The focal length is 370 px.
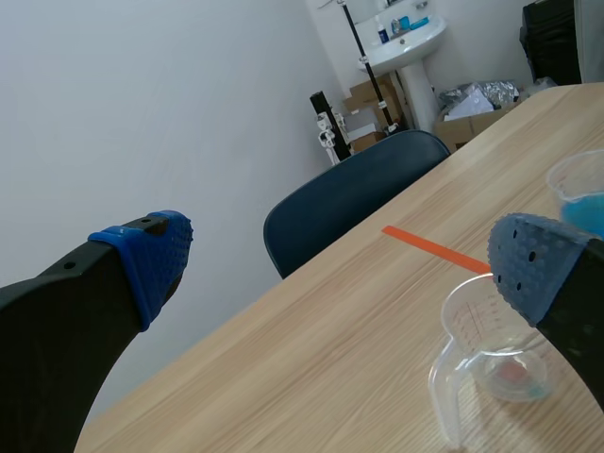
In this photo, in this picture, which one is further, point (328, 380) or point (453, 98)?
point (453, 98)

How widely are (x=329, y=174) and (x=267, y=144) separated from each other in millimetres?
973

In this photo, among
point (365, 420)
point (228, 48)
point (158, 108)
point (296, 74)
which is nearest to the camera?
point (365, 420)

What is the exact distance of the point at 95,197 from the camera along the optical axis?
3.285ft

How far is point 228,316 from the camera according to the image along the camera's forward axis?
1270mm

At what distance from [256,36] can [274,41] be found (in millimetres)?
159

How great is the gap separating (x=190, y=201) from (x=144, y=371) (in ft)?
1.805

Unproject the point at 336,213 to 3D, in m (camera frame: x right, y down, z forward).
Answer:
(0.065, -0.040, 0.771)

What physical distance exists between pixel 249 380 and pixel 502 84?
7.871ft

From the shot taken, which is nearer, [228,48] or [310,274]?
[310,274]

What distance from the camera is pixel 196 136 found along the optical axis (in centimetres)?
134.3

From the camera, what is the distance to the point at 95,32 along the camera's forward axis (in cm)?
110.1

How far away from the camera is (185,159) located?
1.277 metres

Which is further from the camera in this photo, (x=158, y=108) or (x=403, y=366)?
(x=158, y=108)

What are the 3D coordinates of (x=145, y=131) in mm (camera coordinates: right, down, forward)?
(-505, -322, 1171)

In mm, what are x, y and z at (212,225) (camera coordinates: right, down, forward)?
(-324, -28, 1306)

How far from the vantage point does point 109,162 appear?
105.3cm

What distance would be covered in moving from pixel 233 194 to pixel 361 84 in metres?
1.661

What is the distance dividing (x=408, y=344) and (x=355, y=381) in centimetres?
7.5

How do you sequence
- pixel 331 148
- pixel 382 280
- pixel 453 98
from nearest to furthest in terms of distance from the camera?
1. pixel 382 280
2. pixel 331 148
3. pixel 453 98

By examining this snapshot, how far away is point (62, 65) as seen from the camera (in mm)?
1003

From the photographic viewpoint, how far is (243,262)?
138.9cm

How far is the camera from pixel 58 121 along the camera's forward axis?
38.11 inches
